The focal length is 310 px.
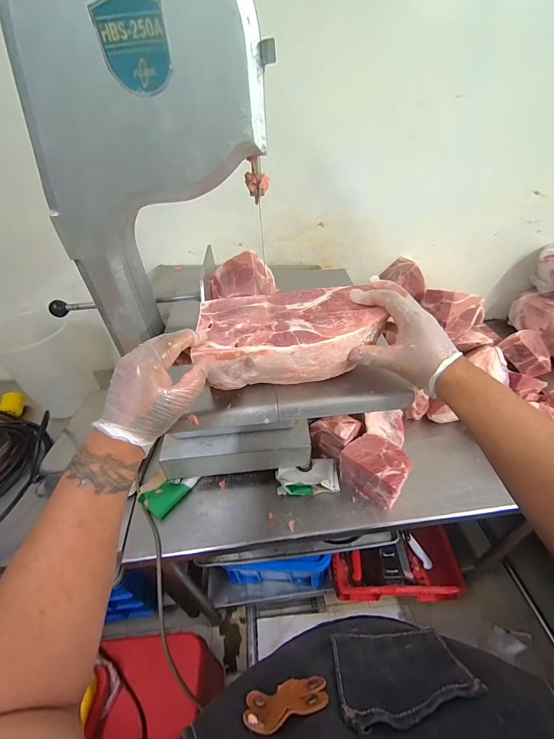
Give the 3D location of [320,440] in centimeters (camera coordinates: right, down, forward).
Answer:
(10.6, 17.4, 76.8)

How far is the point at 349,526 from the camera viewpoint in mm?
669

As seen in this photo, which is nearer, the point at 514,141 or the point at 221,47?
the point at 221,47

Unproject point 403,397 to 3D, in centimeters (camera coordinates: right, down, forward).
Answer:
(17.6, 3.9, 43.7)

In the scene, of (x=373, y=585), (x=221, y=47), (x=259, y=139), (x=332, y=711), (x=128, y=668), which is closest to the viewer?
(x=332, y=711)

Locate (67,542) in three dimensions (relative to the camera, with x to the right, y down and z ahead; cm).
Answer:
(-18.5, 15.2, 27.7)

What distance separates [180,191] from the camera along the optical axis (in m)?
0.394

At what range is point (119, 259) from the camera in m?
0.451

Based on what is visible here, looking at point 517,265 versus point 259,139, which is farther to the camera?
point 517,265

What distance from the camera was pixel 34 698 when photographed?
0.232 meters

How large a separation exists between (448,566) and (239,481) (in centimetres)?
89.2

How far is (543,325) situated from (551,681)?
1169mm

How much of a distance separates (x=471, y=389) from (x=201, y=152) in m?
0.409

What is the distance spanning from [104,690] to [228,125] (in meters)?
1.159

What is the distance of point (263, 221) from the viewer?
85.1 cm

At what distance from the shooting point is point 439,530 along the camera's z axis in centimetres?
116.4

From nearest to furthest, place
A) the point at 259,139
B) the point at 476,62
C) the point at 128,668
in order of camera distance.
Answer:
1. the point at 259,139
2. the point at 476,62
3. the point at 128,668

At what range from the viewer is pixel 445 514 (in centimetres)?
67.7

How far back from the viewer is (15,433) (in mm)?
849

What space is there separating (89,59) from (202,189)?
0.148 meters

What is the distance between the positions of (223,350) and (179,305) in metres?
0.319

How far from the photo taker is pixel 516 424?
322 mm

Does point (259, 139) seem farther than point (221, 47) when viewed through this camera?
Yes
